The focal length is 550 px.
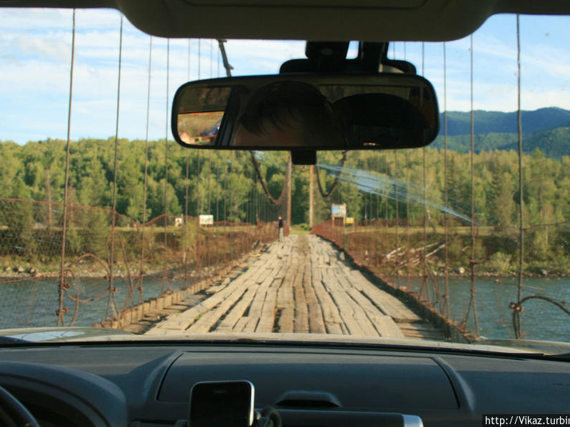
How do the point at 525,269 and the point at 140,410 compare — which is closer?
the point at 140,410

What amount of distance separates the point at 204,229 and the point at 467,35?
1132cm

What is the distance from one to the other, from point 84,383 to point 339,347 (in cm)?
76

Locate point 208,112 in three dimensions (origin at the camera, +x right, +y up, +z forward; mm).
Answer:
(-233, 308, 1676)

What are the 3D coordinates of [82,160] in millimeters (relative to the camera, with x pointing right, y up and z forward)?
(-4123, 1089, 11164)

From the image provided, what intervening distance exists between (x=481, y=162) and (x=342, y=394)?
1339 centimetres

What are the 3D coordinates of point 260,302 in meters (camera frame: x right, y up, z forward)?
(-0.32, -1.19, 7.36)

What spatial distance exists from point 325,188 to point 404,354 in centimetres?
4453

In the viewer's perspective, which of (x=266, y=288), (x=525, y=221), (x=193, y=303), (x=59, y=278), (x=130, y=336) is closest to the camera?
(x=130, y=336)

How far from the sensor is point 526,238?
8.55 meters

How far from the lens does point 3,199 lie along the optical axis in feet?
11.6

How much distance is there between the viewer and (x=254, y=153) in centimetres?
1911

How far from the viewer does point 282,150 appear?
1.66m

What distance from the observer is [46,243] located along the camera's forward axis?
5.06 metres

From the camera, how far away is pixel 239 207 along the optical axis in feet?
107

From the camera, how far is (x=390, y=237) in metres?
17.3

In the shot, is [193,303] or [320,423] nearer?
[320,423]

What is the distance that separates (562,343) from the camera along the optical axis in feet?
5.34

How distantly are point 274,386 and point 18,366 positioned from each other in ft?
1.83

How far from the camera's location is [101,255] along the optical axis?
775 cm

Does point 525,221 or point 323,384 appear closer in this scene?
point 323,384

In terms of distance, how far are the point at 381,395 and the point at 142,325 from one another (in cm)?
424

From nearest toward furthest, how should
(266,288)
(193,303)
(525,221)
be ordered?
1. (193,303)
2. (266,288)
3. (525,221)
